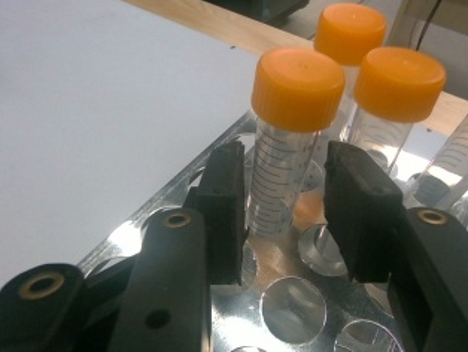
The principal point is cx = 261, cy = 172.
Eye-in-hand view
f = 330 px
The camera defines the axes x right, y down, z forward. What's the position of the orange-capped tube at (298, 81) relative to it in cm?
(0.8, -1.9, 6.9)
